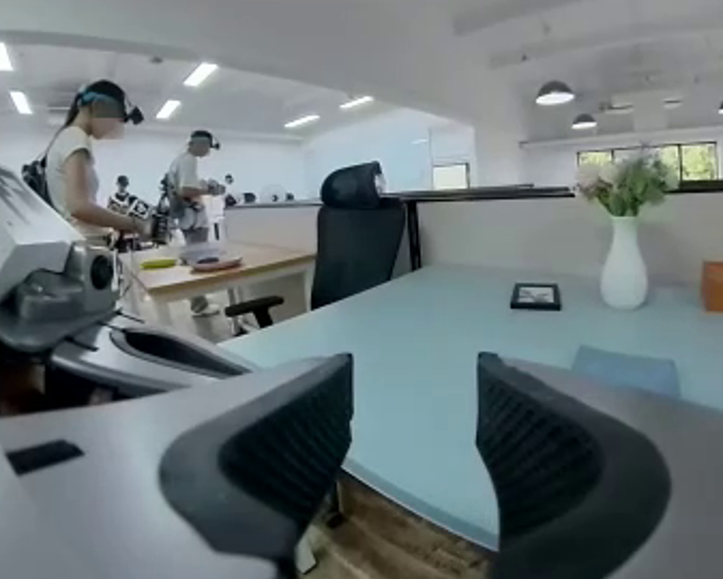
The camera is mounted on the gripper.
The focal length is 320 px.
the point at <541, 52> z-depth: 342.2cm
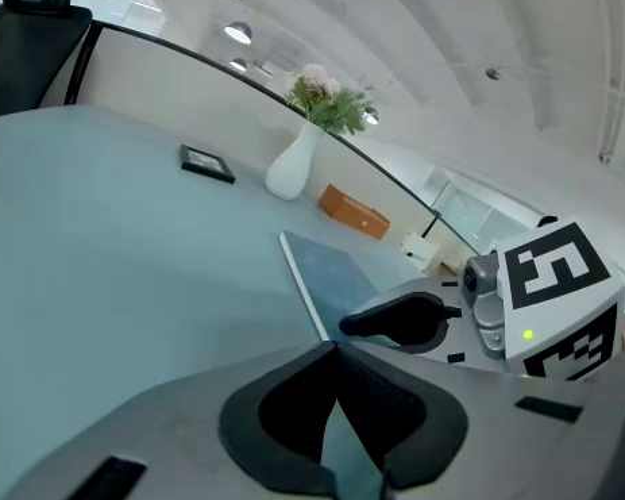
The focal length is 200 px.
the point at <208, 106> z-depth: 50.6cm
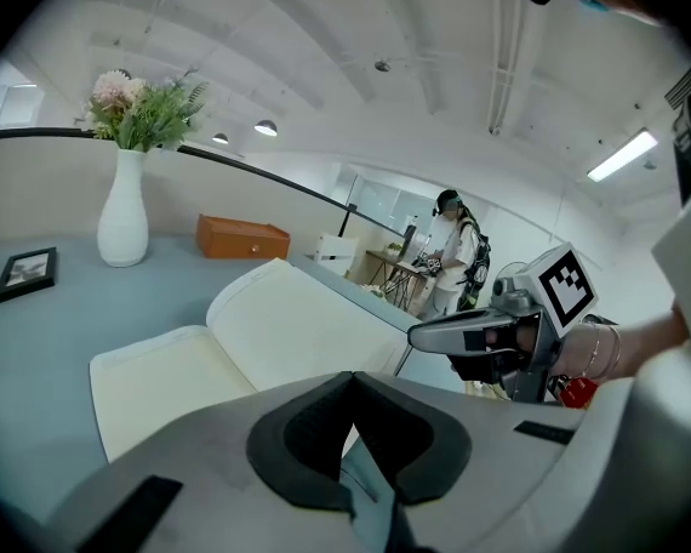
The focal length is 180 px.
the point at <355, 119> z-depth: 332.6cm
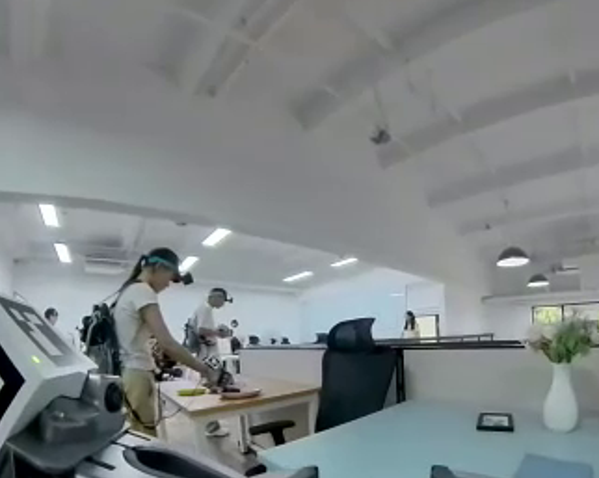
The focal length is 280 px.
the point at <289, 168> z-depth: 329.7cm
